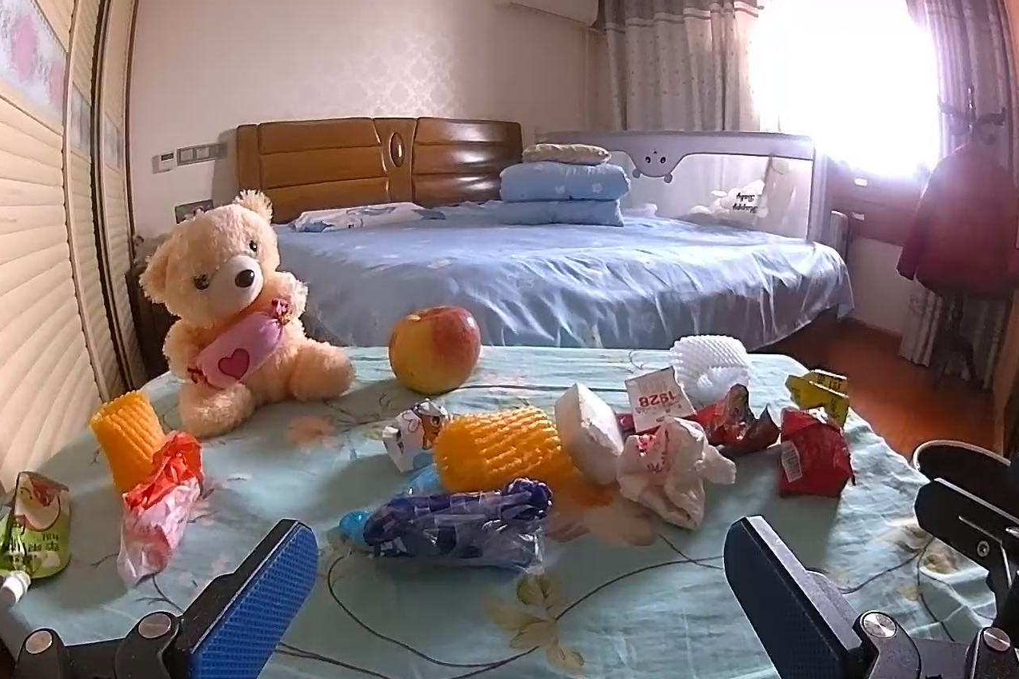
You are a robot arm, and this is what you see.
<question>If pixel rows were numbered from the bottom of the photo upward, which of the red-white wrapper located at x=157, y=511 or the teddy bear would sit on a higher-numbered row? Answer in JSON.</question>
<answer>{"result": "the teddy bear"}</answer>
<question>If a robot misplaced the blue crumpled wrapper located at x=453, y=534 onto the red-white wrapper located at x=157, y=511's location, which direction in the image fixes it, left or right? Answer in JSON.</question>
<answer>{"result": "right"}</answer>
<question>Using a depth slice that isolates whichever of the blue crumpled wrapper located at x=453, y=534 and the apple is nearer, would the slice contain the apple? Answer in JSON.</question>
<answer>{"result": "no"}</answer>
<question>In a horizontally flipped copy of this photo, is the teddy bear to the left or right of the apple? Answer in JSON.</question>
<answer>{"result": "right"}</answer>
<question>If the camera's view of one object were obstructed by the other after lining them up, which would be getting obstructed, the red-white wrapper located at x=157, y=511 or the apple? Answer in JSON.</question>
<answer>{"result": "the apple"}</answer>
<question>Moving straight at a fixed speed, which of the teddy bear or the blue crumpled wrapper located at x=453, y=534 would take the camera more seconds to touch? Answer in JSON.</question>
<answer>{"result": "the teddy bear"}</answer>
